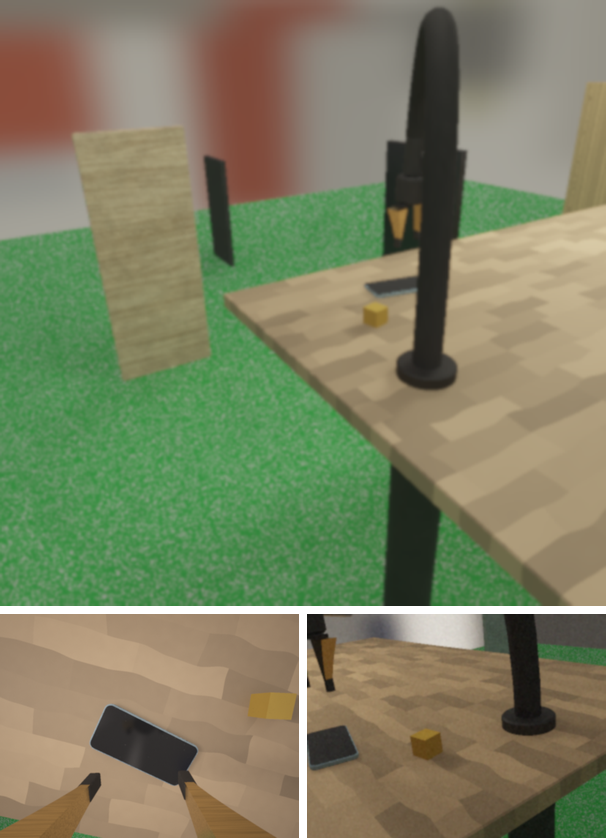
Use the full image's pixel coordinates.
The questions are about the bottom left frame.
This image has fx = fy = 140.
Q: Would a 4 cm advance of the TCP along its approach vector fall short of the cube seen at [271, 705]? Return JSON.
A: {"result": true}
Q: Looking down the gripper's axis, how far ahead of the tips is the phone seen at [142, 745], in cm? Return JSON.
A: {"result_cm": 9.1}
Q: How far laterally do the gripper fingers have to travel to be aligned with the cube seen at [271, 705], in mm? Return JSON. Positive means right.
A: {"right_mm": 158}
